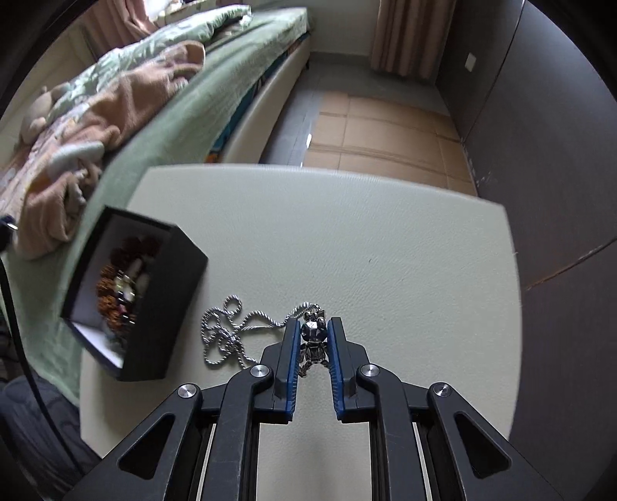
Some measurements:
[request] Roughly how far is the spot at (321, 367) from the spot at (267, 64) in the actual scene, in cm?
[reply] around 79.4 cm
[request] The spot at (428, 92) nearer to the lens than the spot at (321, 367)? Answer yes or no.
[reply] no
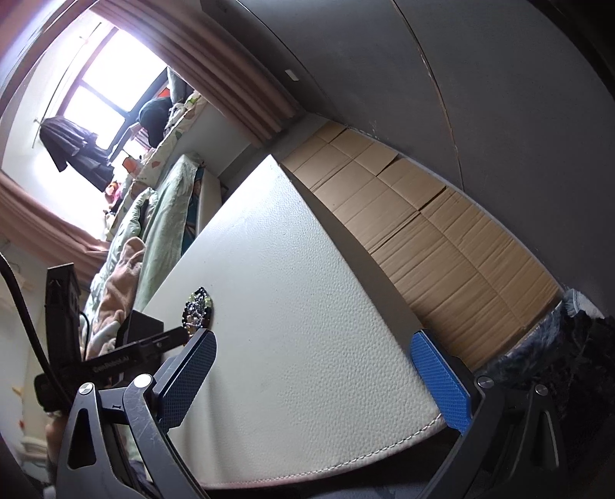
[request] Roughly how far is the spot at (125, 210) from the spot at (130, 360) in the actual scene, in cm?
[reply] around 200.6 cm
[request] The spot at (148, 149) nearer to the lens than the spot at (362, 297)? Answer yes or no.
[reply] no
